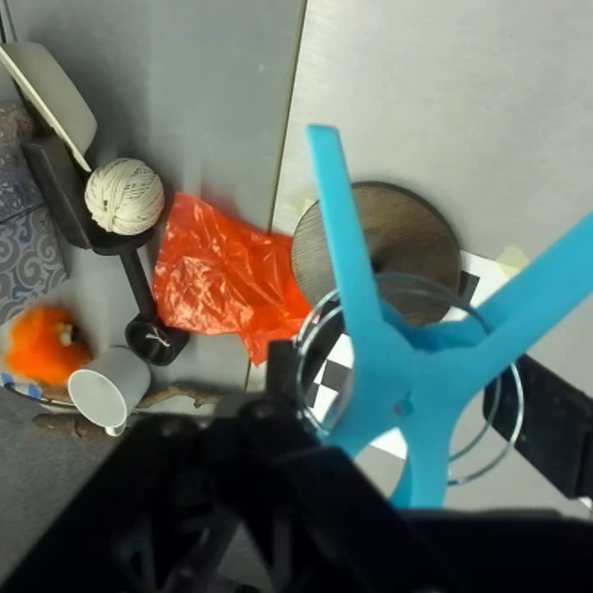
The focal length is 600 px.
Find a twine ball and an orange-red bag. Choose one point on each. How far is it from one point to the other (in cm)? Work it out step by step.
Twine ball: pixel (123, 188), depth ~ 61.8 cm
Orange-red bag: pixel (226, 287), depth ~ 67.0 cm
Offset in the image plane ~ 14.2 cm
Depth offset = 67.0 - 61.8 = 5.2 cm
Distance = sqrt(offset in the image plane**2 + depth offset**2) = sqrt(14.2**2 + 5.2**2) = 15.1 cm
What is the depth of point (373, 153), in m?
0.564
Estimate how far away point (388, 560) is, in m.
0.076
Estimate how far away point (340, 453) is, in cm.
10.1
